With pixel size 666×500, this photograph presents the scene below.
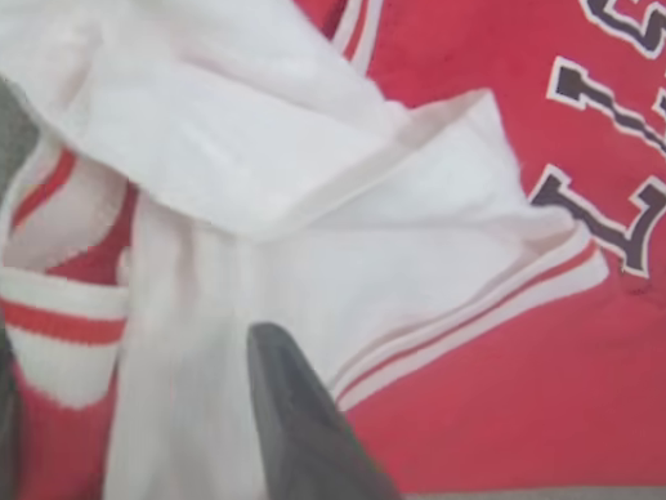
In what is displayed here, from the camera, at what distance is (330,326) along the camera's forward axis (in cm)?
12.9

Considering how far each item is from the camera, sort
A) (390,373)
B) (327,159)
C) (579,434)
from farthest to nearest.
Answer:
(579,434)
(390,373)
(327,159)

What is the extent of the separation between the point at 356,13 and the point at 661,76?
12.0 centimetres

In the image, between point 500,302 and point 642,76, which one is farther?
point 642,76

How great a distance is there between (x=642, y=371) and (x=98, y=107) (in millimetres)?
181

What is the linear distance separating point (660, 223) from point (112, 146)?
0.595ft

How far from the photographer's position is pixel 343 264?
13.0 centimetres

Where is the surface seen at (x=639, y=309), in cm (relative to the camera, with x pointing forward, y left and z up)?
(21.2, -8.7, -1.8)

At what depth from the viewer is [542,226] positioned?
16.2 cm

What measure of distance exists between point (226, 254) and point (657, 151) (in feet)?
0.519

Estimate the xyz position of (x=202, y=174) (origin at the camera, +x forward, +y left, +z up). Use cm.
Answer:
(10.8, 2.2, 1.3)

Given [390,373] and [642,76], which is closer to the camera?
[390,373]

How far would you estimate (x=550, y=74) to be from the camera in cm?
19.4

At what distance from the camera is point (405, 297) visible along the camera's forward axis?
141 mm

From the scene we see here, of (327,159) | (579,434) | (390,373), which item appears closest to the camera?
(327,159)

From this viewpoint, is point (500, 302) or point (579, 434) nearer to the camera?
point (500, 302)

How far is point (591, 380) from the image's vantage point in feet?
0.658

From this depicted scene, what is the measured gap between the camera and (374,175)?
0.125m

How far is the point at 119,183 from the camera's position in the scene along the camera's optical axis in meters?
0.107

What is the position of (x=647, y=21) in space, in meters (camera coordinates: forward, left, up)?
(0.223, -0.092, 0.069)

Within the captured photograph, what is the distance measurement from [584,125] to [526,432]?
0.283ft

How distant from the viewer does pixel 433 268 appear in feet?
0.475

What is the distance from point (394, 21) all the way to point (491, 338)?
0.079m
